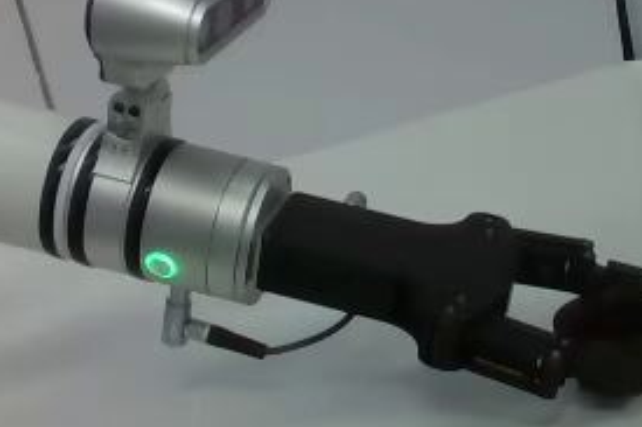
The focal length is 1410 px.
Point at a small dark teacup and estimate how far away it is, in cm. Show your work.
Pixel: (633, 341)
Edge pixels: (619, 288), (619, 400)
Size in pixels = 400 - 288 = 112 px
Actual size ≈ 4.6 cm
Distance from the camera = focal length · actual size / size in pixels = 1410 · 4.6 / 112 = 57.9 cm
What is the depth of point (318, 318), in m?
0.669
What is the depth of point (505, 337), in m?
0.523
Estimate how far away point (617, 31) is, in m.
1.031
